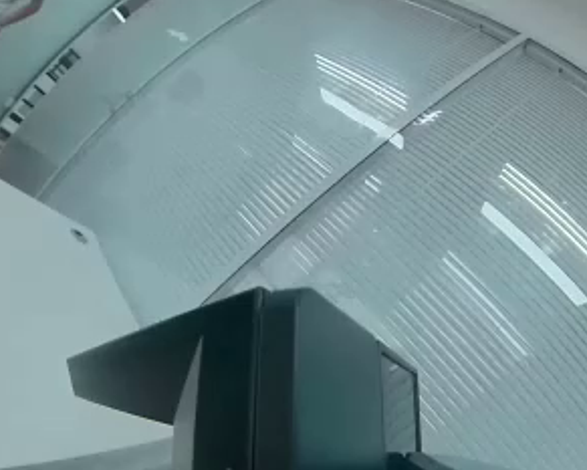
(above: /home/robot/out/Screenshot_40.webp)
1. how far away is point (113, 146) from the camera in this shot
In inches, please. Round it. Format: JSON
{"answer_in": 51}
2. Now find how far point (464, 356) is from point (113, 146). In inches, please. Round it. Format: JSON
{"answer_in": 60}
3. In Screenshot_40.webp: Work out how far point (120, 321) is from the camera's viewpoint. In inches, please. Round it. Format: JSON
{"answer_in": 31}
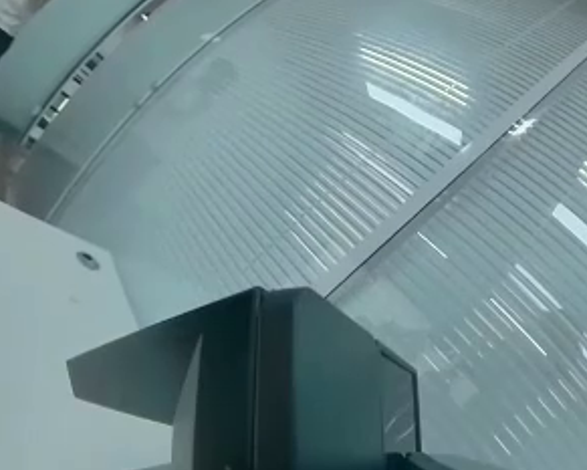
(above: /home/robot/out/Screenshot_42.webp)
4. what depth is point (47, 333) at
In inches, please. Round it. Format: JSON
{"answer_in": 18}
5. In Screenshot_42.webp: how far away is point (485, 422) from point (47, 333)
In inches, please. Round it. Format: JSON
{"answer_in": 30}
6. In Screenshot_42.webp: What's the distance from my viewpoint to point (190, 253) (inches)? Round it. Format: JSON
{"answer_in": 28}
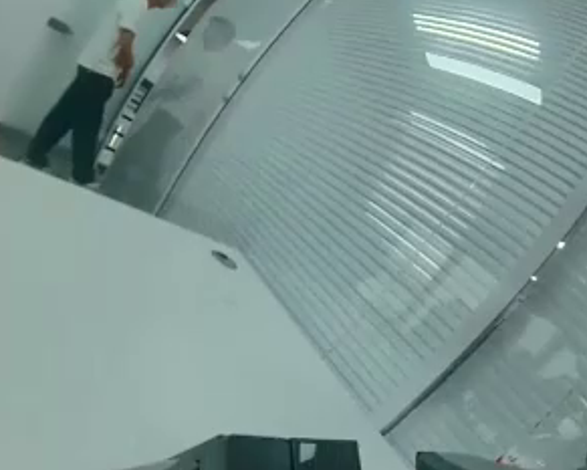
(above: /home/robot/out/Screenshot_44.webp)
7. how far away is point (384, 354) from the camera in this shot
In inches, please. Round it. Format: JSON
{"answer_in": 20}
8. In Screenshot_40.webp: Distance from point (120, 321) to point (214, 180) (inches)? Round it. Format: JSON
{"answer_in": 21}
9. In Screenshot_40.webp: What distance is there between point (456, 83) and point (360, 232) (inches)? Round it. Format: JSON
{"answer_in": 25}
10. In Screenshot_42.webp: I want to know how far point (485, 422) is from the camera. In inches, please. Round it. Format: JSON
{"answer_in": 14}
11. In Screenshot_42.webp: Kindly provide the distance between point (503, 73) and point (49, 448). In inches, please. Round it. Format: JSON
{"answer_in": 44}
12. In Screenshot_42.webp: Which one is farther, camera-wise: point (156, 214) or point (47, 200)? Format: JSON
{"answer": "point (47, 200)"}
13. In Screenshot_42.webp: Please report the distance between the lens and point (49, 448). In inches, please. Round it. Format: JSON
{"answer_in": 12}
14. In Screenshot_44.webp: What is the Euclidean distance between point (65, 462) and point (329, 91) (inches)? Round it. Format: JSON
{"answer_in": 37}
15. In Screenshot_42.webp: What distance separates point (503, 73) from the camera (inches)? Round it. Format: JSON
{"answer_in": 24}
